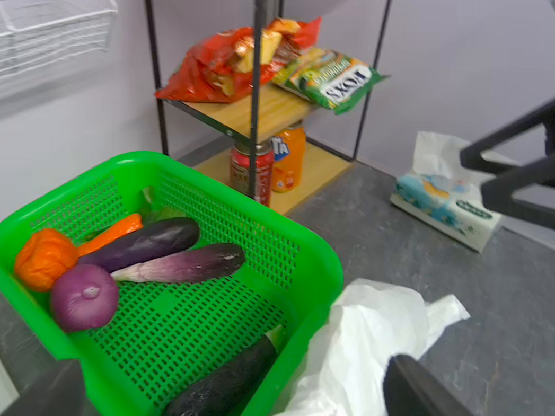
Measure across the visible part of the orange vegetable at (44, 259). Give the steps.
Actual size ≈ 5.8 cm
Edges: (27, 242), (60, 275)
Size in the image = √((60 - 27)² + (275 - 242)²) = 47 px
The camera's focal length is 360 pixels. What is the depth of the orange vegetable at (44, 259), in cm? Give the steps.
Depth = focal length × actual size / size in the image = 360 × 5.8 / 47 = 44.4 cm
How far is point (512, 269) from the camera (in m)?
0.494
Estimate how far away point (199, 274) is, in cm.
45.9
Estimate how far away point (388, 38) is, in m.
0.642
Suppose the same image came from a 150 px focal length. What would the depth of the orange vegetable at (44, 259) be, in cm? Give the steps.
Depth = focal length × actual size / size in the image = 150 × 5.8 / 47 = 18.5 cm
